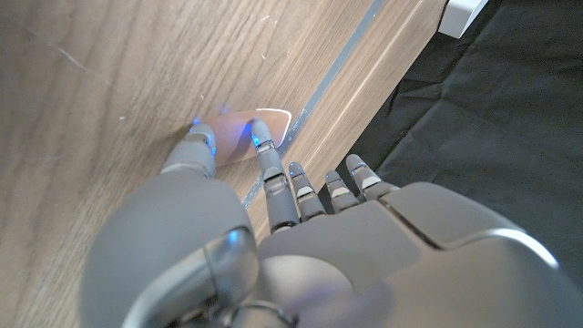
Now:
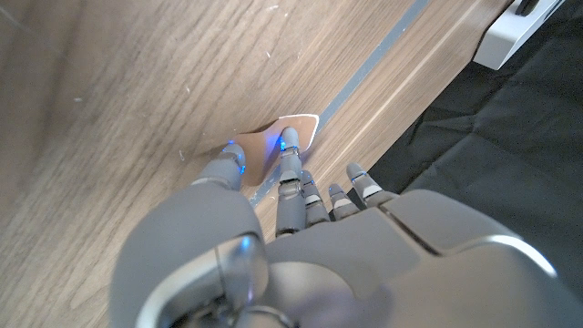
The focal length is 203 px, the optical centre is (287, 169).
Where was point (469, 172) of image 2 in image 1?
[440, 134]
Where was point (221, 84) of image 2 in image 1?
[228, 87]
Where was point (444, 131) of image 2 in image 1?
[417, 99]
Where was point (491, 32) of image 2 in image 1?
[451, 4]
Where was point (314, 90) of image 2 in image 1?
[302, 80]
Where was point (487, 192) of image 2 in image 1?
[456, 150]
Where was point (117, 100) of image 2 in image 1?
[150, 113]
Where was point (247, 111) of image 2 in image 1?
[249, 107]
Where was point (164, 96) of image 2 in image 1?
[184, 104]
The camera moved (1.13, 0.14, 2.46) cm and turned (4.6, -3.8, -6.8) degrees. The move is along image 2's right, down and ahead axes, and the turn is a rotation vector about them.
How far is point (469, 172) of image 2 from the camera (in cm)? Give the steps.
Same point in image 1: (440, 134)
Lens distortion: small
Without the rotation = (440, 134) rotated by (-4.6, 3.8, 6.8) degrees = (463, 169)
Parallax in x = 463 - 469 = -6 px, too small to triangulate
Estimated depth ≈ 36.0 cm
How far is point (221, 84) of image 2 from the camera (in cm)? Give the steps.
Same point in image 1: (228, 87)
Lens distortion: small, but non-square pixels can throw off triangulation
Estimated depth ≈ 10.6 cm
